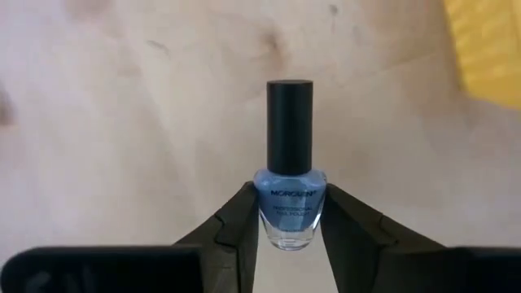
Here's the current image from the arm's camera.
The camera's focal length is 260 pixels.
The span of the black cap from edge to edge is 1.6cm.
distance from the light blue nail polish bottle at (x=290, y=191) to the black cap at (x=290, y=122) is roughly 2.4cm
The maximum extent of the black cap is roughly 3.2cm.
